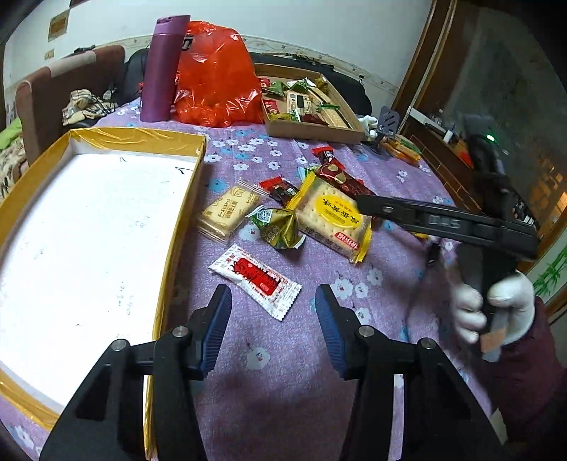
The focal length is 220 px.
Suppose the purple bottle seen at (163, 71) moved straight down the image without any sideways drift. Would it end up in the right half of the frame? no
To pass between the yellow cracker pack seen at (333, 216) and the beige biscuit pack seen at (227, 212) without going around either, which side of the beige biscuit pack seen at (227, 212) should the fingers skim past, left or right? right
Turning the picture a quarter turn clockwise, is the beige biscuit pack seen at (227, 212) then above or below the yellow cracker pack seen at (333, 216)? above
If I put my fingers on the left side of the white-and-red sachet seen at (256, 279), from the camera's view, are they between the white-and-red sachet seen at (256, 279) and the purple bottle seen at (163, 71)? yes
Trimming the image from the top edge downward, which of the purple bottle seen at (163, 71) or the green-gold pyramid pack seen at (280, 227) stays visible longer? the green-gold pyramid pack
